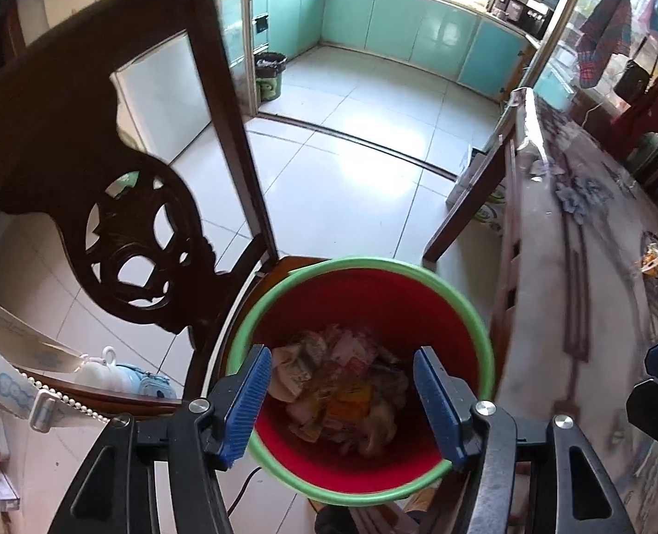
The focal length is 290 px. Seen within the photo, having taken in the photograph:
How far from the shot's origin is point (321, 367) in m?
0.34

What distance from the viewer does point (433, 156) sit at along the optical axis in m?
1.38

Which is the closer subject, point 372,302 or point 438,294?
point 438,294

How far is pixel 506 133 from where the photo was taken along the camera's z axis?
51.0 cm

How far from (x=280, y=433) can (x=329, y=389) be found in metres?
0.09

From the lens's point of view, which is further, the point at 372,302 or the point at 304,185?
the point at 304,185

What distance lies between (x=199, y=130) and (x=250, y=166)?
129.2 cm

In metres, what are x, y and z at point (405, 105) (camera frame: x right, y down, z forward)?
(0.493, -1.067, 1.612)

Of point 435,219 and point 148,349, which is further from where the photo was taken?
point 435,219

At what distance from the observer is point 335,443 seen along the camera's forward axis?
33.6cm

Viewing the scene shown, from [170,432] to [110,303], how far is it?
225 millimetres

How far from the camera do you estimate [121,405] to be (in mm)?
215

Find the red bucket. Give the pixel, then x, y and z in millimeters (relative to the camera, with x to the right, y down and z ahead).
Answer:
(435, 306), at (112, 42, 283)

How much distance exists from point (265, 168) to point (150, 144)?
585 millimetres

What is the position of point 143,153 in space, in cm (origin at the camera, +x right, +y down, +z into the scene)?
(-17.8, -11.0, 21.5)

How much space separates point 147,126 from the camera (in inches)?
38.19

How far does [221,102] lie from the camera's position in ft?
0.90

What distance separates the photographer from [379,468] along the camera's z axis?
10.08 inches
